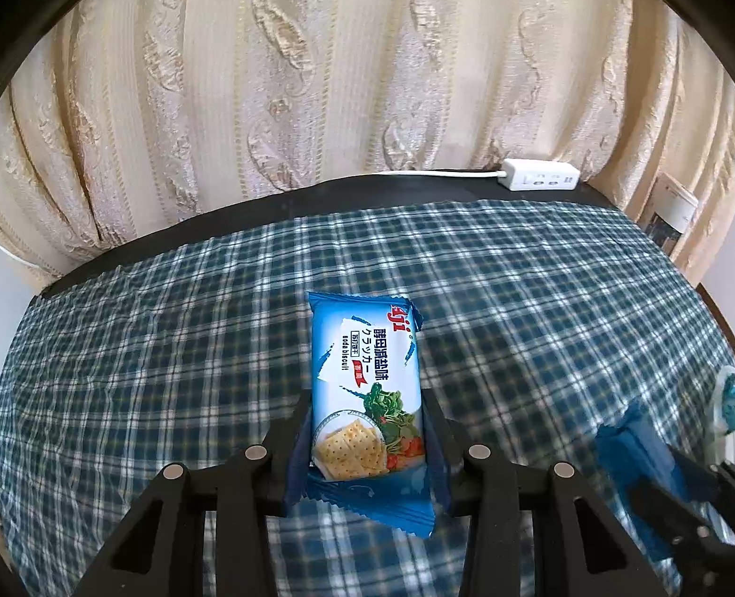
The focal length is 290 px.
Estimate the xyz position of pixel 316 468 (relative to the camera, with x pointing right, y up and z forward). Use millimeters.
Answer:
(-19, -62, 93)

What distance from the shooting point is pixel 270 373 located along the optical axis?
189mm

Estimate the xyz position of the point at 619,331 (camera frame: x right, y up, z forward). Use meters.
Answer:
(0.244, -0.026, 0.202)

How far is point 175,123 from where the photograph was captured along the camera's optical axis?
0.232 m

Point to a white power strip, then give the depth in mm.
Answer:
(540, 174), 377 mm

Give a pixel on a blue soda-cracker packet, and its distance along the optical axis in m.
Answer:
(365, 391), 0.107 m

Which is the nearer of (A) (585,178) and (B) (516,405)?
(B) (516,405)

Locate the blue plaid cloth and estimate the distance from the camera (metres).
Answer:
(179, 367), 0.192 metres

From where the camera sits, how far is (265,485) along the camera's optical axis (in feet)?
0.208

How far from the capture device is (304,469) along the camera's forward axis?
84 millimetres

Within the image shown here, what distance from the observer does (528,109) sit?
320 millimetres

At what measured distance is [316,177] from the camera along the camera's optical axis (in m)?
0.364

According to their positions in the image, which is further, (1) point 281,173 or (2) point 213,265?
(1) point 281,173

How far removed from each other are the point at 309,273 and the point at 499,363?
0.574 feet

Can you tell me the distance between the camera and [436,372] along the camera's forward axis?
0.187 meters

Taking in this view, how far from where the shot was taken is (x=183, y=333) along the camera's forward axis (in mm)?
214

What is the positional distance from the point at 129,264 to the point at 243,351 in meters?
0.261

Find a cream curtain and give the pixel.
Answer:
(320, 108)

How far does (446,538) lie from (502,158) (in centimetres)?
47.7

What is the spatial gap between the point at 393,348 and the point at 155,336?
0.737 feet

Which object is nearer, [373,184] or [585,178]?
[373,184]
